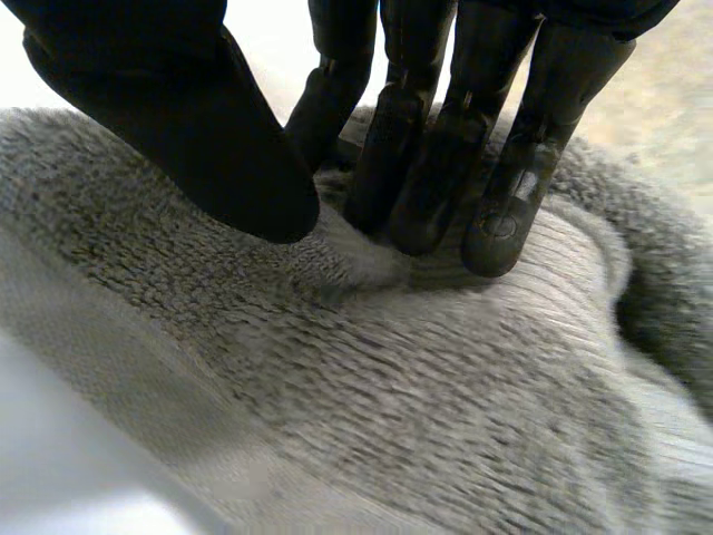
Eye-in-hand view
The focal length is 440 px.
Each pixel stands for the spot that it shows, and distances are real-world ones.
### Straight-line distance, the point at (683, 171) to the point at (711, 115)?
7.5 cm

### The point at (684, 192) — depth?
55.8 cm

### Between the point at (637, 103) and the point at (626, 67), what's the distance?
6.4 cm

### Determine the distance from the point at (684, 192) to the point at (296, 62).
51.7 cm

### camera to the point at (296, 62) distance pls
36.2 cm

